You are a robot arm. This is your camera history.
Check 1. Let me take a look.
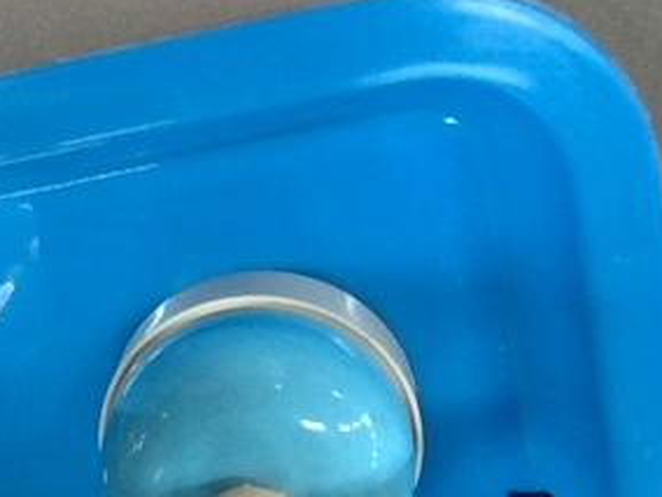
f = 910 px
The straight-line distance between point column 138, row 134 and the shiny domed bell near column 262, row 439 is 0.055 metres.
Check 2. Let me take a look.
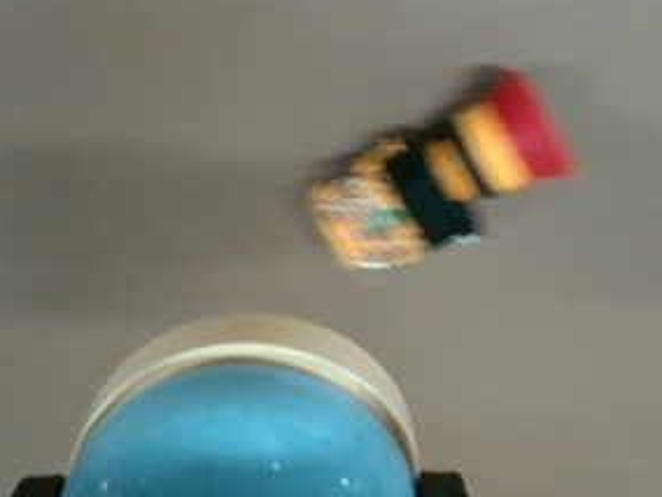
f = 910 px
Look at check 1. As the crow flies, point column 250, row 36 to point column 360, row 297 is 0.065 metres.
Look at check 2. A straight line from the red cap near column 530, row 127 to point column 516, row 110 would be 0.007 metres long.
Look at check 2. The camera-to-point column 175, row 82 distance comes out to 0.292 metres.
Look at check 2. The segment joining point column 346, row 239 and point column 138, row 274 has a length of 0.080 metres.
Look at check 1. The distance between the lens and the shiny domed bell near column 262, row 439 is 0.154 metres.
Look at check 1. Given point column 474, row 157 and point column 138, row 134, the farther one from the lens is point column 474, row 157.
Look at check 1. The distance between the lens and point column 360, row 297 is 0.182 metres.
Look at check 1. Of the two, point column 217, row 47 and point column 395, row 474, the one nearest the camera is point column 217, row 47.
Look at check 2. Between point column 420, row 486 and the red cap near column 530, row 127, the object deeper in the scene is the red cap near column 530, row 127.
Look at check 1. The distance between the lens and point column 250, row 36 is 0.137 metres.
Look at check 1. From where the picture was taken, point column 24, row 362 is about 0.187 metres away.
